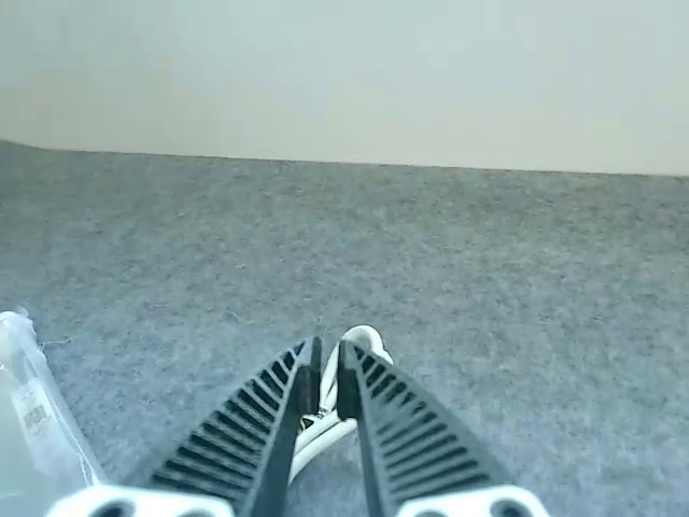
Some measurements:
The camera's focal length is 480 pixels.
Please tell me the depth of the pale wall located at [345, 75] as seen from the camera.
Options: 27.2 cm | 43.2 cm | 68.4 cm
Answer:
43.2 cm
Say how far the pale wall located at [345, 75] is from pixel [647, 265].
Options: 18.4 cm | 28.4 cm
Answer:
28.4 cm
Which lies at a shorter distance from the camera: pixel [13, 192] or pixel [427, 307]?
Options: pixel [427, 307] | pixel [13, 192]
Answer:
pixel [427, 307]
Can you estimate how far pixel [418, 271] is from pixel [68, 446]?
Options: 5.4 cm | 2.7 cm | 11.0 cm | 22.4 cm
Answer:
22.4 cm
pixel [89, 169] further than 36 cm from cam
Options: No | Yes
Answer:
Yes
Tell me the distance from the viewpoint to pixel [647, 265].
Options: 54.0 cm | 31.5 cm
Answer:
31.5 cm
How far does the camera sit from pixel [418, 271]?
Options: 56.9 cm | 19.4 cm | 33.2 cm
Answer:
33.2 cm
